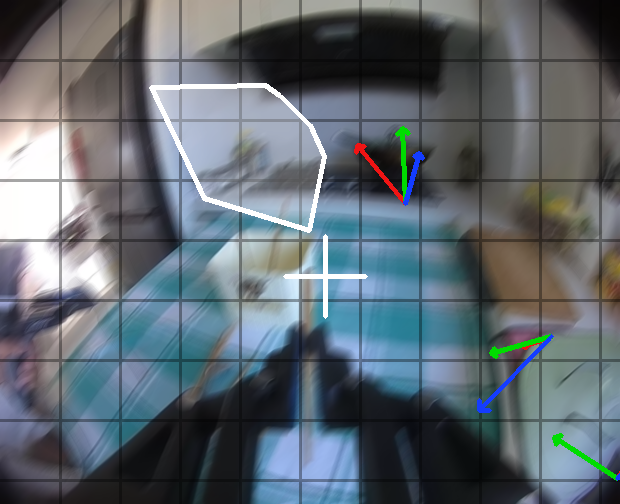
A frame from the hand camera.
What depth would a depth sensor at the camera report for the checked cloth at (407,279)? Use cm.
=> 47.9
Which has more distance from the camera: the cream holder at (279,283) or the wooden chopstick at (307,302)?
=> cream holder
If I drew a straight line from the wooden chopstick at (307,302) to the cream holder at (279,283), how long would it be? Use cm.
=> 21.0
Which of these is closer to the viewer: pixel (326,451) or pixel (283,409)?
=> pixel (283,409)
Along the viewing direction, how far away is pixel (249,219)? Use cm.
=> 80.6
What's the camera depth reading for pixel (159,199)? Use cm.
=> 84.9
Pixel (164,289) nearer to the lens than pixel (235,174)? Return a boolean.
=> true
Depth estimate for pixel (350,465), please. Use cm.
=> 20.8
